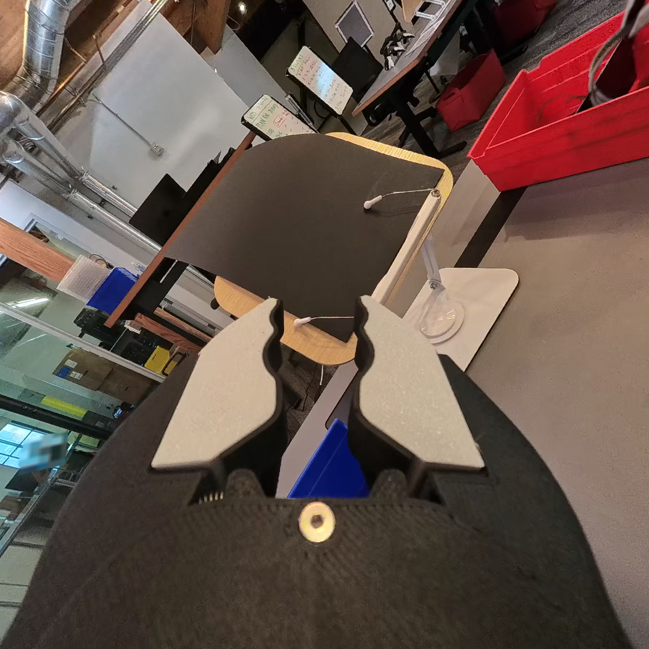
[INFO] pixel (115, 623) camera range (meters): 0.04
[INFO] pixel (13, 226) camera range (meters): 1.89
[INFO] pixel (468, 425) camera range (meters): 0.07
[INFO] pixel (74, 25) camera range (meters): 2.78
